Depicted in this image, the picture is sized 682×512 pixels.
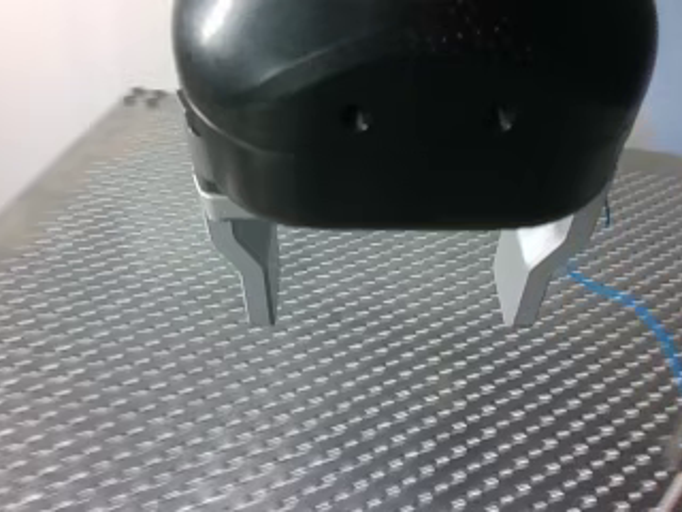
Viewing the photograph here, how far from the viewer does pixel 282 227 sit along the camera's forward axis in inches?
24.34

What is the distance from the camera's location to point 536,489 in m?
0.40

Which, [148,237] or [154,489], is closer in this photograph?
[154,489]

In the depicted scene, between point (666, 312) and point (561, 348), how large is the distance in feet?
0.36

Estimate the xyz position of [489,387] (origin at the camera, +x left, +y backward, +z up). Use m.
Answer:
(-0.108, -0.468, -0.095)

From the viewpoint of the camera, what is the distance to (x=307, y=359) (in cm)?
48.1

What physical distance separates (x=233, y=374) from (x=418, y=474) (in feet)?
0.49

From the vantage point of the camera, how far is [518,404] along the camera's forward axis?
0.46 meters

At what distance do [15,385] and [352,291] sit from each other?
26.2cm

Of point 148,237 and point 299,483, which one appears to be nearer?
point 299,483

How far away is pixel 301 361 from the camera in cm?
47.9

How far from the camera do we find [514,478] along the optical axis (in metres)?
0.41

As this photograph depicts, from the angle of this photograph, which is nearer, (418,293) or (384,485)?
(384,485)

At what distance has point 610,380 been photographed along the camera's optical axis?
1.576 ft

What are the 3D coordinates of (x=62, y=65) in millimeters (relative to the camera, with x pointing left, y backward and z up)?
(542, -1282, 371)

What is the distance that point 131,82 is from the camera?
1262 mm

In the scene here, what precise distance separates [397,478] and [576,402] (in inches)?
5.88
